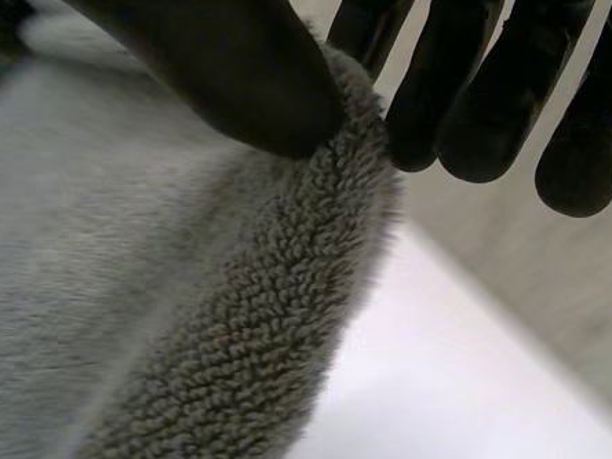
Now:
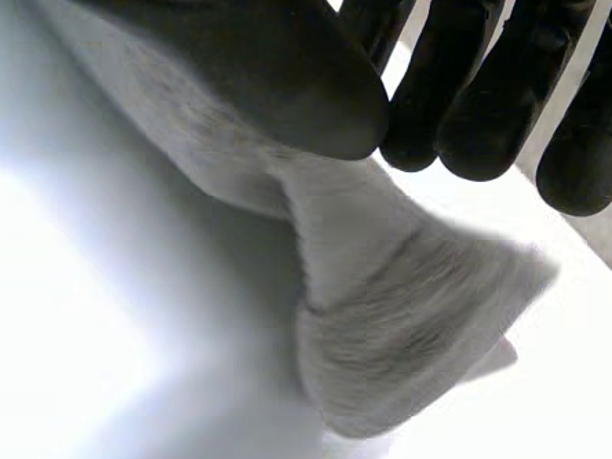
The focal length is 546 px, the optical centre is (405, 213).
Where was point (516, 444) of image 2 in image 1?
out of view
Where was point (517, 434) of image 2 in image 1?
out of view
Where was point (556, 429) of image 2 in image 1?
out of view
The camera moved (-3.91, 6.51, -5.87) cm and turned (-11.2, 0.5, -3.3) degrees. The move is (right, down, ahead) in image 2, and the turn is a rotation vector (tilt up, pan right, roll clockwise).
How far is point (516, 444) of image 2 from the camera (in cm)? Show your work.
In image 1: out of view, so can't triangulate
Depth ≈ 39.4 cm
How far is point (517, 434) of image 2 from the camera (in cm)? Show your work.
In image 1: out of view, so can't triangulate
Depth ≈ 40.1 cm
